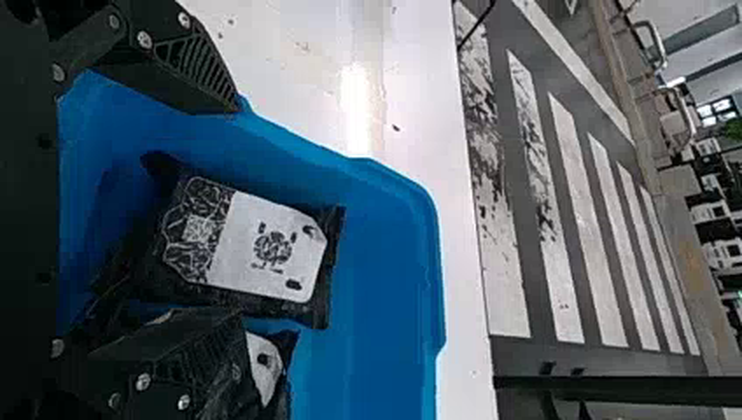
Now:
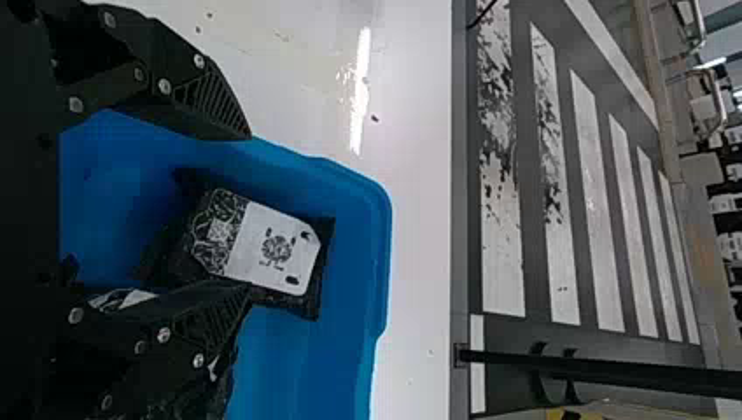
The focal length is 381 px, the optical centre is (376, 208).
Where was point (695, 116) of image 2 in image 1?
[665, 132]
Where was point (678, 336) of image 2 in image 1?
[679, 348]
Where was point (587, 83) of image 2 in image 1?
[564, 104]
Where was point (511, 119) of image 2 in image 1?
[498, 141]
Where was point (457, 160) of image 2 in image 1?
hidden
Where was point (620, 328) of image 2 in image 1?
[623, 343]
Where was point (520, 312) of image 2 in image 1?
[525, 332]
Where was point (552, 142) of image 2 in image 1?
[538, 162]
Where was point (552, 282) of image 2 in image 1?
[553, 300]
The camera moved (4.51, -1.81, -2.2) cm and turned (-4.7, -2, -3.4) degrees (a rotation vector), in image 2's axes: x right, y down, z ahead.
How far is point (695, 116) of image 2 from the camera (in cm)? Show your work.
Same point in image 1: (665, 132)
Lens distortion: small
With the camera's turn undone = (665, 132) rotated by (4.7, 2, 3.4) degrees = (697, 115)
Shift in x = 697 − 695 = 2 px, too small to triangulate
Depth by eye ≈ 608.0 cm
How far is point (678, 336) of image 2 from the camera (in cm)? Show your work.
Same point in image 1: (679, 348)
Lens distortion: small
With the camera's turn undone = (679, 348) rotated by (4.7, 2, 3.4) degrees = (684, 335)
Shift in x = 684 − 678 = 6 px, too small to triangulate
Depth by eye ≈ 396.5 cm
